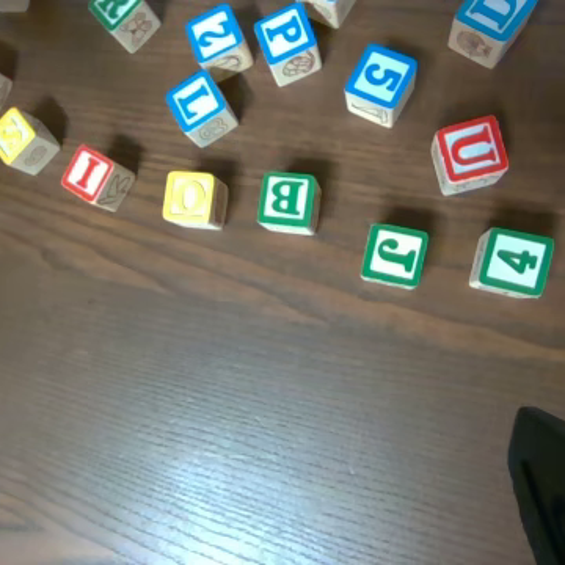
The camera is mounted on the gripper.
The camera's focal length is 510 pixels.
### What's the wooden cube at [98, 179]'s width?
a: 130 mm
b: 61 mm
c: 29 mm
c

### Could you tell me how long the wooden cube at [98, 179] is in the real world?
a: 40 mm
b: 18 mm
a

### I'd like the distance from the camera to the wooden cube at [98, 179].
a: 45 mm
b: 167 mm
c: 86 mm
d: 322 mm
d

